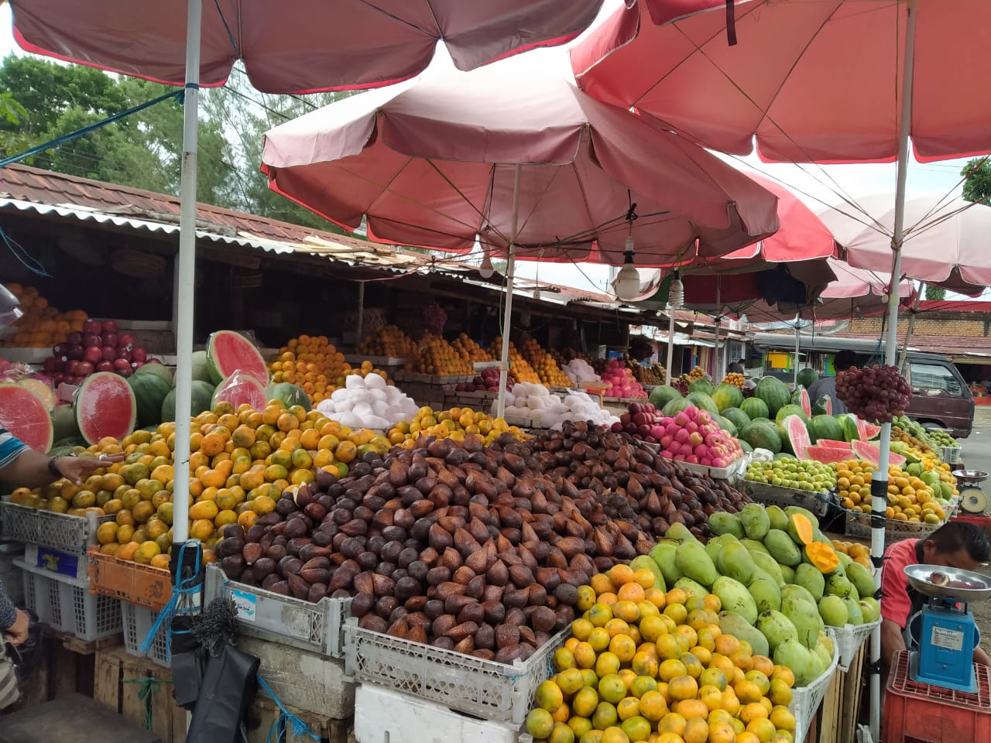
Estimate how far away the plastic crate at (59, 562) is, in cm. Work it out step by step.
Endpoints: (24, 555), (87, 568)
Physical span ~ 28.9 cm
Apparent span = sqrt((87 - 24)**2 + (568 - 555)**2) = 64 px
Focal length ~ 620 px
Distance from the camera = focal length * physical span / apparent span = 620 * 28.9 / 64 = 280.0 cm
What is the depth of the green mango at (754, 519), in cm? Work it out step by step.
Endpoints: (753, 502), (753, 540)
Physical span ~ 18.5 cm
Apparent span = 540 - 502 = 38 px
Distance from the camera = focal length * physical span / apparent span = 620 * 18.5 / 38 = 301.8 cm
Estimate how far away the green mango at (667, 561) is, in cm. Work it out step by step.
Endpoints: (658, 543), (679, 579)
Physical span ~ 17.7 cm
Apparent span = sqrt((679 - 658)**2 + (579 - 543)**2) = 42 px
Distance from the camera = focal length * physical span / apparent span = 620 * 17.7 / 42 = 261.3 cm
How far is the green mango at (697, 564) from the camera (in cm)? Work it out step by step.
Endpoints: (682, 542), (710, 587)
Physical span ~ 22.3 cm
Apparent span = sqrt((710 - 682)**2 + (587 - 542)**2) = 53 px
Distance from the camera = focal length * physical span / apparent span = 620 * 22.3 / 53 = 260.9 cm
